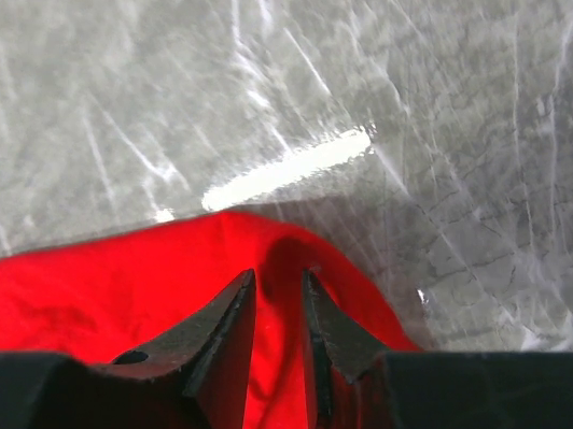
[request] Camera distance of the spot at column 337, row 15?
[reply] 135 mm
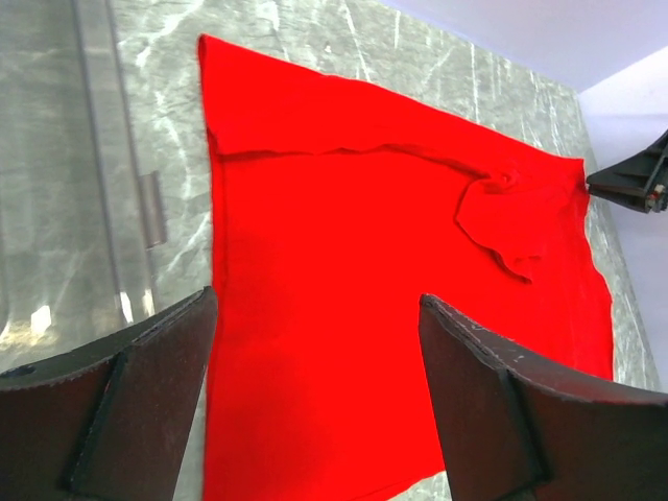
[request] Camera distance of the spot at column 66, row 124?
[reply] 261 mm
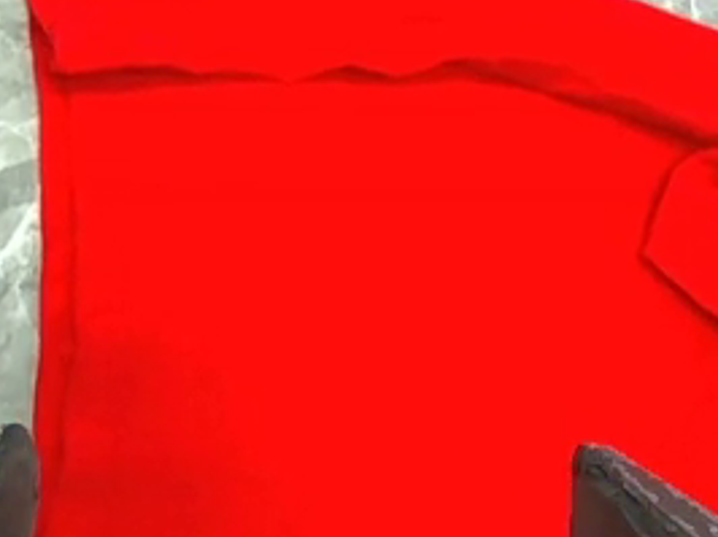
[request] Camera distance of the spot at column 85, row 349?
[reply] 329 mm
